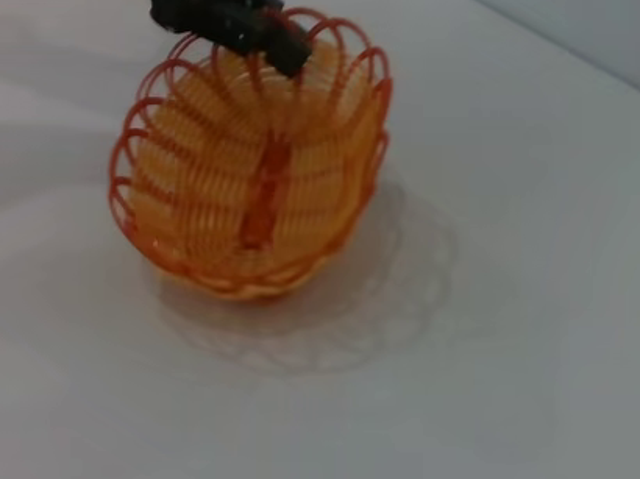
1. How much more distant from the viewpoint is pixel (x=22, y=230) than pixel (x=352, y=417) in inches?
4.0 inches
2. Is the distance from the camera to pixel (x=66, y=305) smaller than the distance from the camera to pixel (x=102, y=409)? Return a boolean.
false
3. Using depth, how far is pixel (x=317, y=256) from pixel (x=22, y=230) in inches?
6.0 inches
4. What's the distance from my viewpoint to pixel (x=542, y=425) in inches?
13.9 inches
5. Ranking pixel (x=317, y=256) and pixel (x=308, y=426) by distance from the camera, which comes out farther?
pixel (x=317, y=256)
